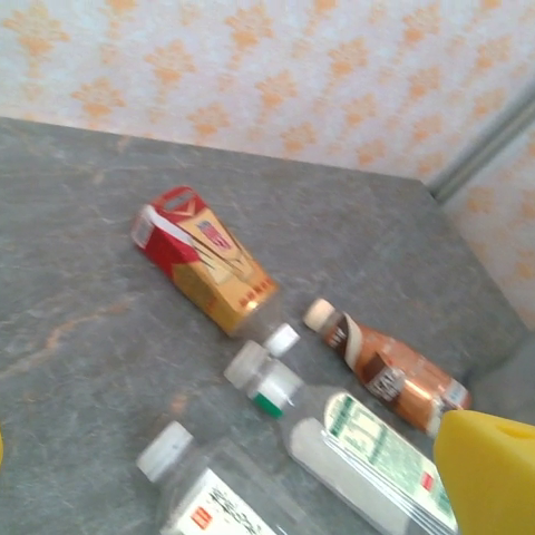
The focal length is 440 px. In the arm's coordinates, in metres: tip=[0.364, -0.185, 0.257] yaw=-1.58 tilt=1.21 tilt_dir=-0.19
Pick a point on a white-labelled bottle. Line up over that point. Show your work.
White-labelled bottle: pixel (334, 437)
Going straight down, the gripper lands: below the image
Offset right in the image ≈ 0.172 m
Offset up in the image ≈ 0.083 m
Image right, in the arm's axes = (cos(yaw), sin(yaw)) = (cos(-1.58), sin(-1.58)) = (-0.009, -1.000)
Image up, in the arm's axes = (-sin(yaw), cos(yaw)) = (1.000, -0.009)
Move = offset right * image right + offset up * image up = 0.172 * (-0.009, -1.000) + 0.083 * (1.000, -0.009) = (0.081, -0.173) m
New position = tip + move = (0.364, -0.185) + (0.081, -0.173) = (0.445, -0.358) m
Length of the move = sqrt(0.081^2 + (-0.173)^2) = 0.191 m
Already lined up (within 0.02 m)? 0.191 >= 0.02, so no
